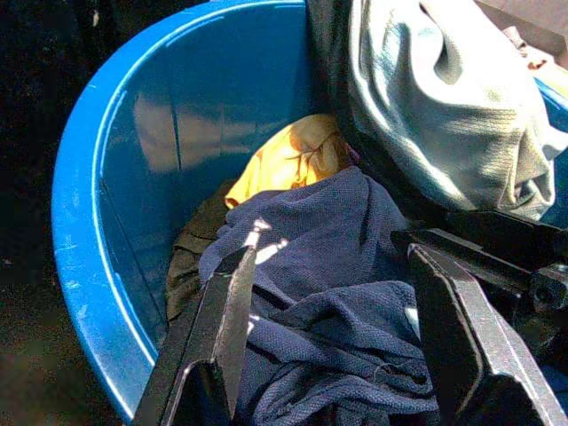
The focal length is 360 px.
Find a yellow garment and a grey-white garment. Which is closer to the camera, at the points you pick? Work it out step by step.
Yellow garment: at (306, 153), depth: about 30.5 cm
Grey-white garment: at (445, 93), depth: about 18.8 cm
Depths: 18.8 < 30.5
Closer: grey-white garment
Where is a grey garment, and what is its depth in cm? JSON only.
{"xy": [198, 234], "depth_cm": 27.2}
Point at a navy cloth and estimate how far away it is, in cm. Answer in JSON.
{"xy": [334, 354], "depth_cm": 16.7}
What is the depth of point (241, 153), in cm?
30.2
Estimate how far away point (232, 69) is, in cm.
23.8
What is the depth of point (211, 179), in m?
0.288
